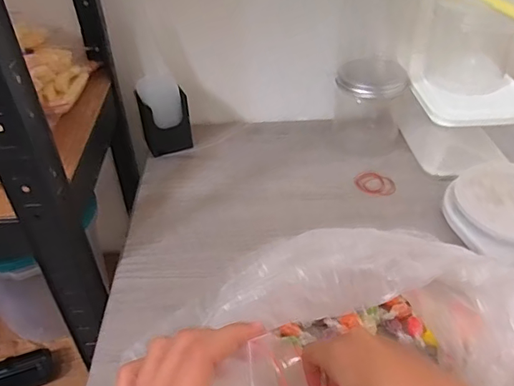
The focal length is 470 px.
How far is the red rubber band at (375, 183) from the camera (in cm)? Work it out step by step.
Endpoints: (355, 177), (395, 191)
Physical span ≈ 5.3 cm
Span in pixels = √((395 − 355)² + (191 − 177)²) = 42 px
Distance from the camera = focal length × physical span / span in pixels = 470 × 5.3 / 42 = 59.3 cm
